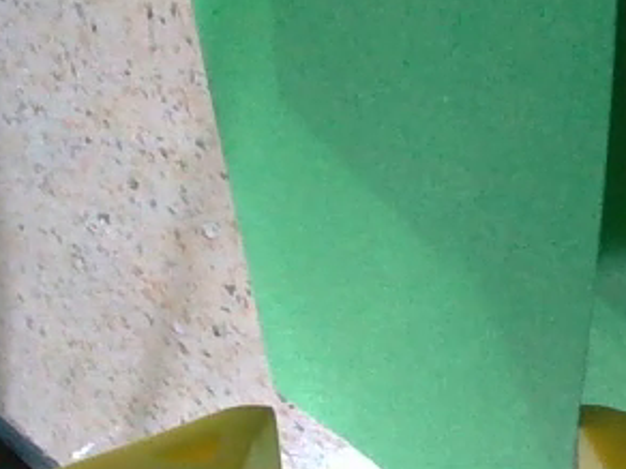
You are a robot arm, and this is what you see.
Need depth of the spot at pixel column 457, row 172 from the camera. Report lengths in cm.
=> 11.7 cm.
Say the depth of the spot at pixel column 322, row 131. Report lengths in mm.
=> 137 mm.
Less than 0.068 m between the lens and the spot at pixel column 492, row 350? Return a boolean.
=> False
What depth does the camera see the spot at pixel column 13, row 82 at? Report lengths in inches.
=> 9.3 in.
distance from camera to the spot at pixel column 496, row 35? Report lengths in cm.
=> 10.2 cm.
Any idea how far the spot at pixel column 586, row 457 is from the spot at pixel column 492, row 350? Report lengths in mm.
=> 46 mm.
